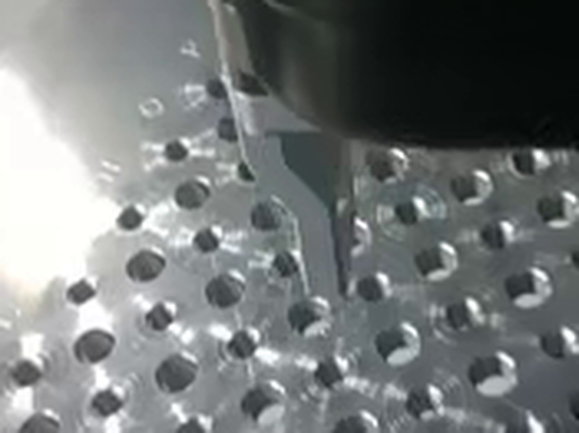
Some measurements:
From the camera, how far is the surface at (296, 292)?
Options: 41.8 cm | 162.6 cm | 21.2 cm | 82.4 cm
Answer: 21.2 cm
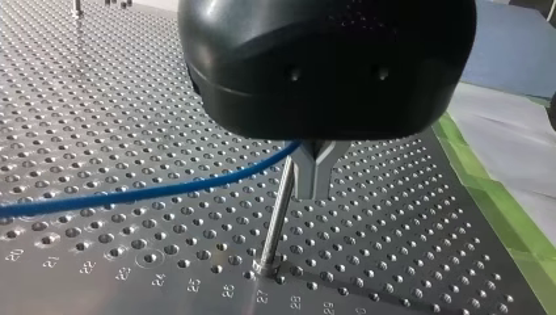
From the camera, how far is the surface at (89, 118)?
Options: 25.9 cm | 36.5 cm | 18.4 cm | 51.5 cm
Answer: 36.5 cm
